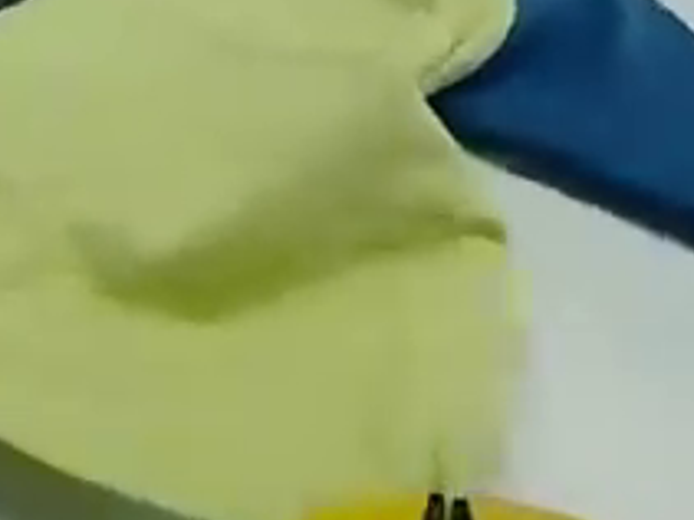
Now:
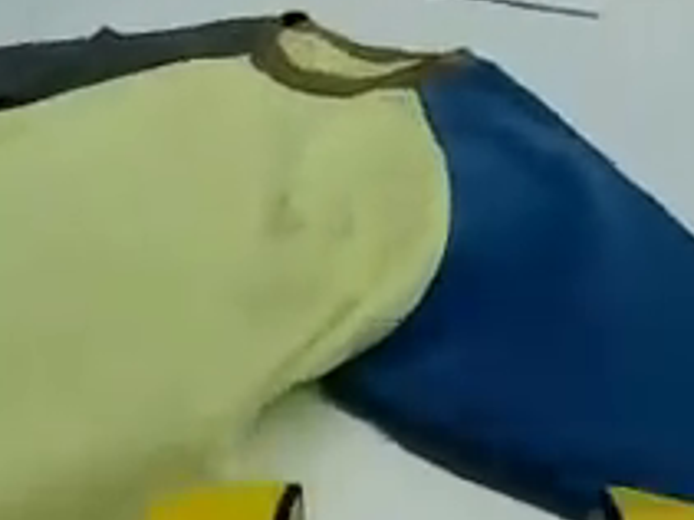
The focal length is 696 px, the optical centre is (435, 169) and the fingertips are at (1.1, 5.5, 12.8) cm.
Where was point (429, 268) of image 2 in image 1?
[506, 54]
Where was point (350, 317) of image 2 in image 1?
[450, 89]
